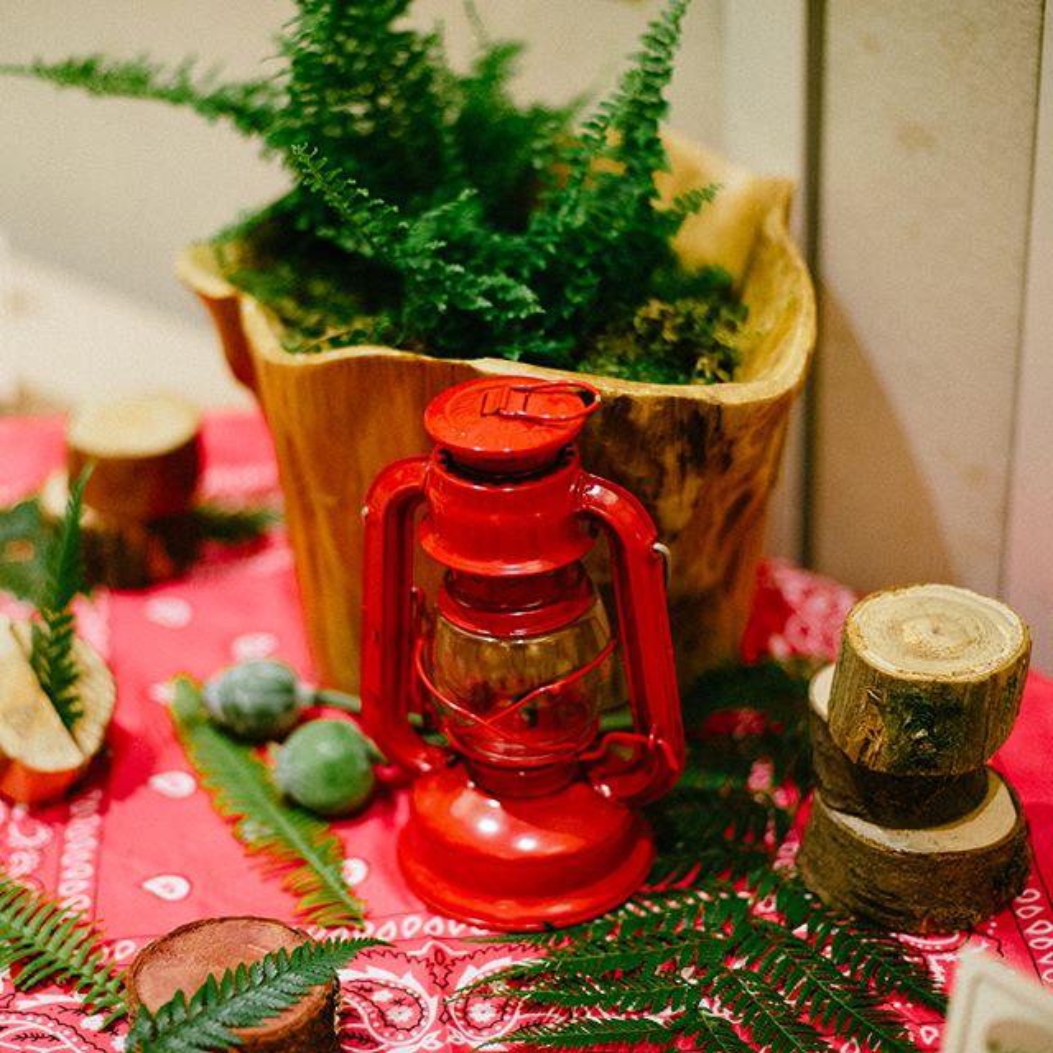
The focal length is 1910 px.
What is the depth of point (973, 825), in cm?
70.8
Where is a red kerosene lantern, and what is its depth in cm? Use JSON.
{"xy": [519, 658], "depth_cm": 70.9}
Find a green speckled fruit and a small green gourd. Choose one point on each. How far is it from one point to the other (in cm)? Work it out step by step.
Green speckled fruit: pixel (326, 767), depth ≈ 77.2 cm
Small green gourd: pixel (257, 700), depth ≈ 81.0 cm
Gap in the image plane ≈ 4.1 cm
Depth gap = 81.0 - 77.2 = 3.8 cm
Distance = √(gap in the image plane² + depth gap²) = √(4.1² + 3.8²) = 5.6 cm
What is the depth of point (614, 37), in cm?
97.5
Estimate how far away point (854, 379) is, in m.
0.907
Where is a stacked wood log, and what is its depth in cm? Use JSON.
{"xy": [917, 762], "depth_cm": 67.7}
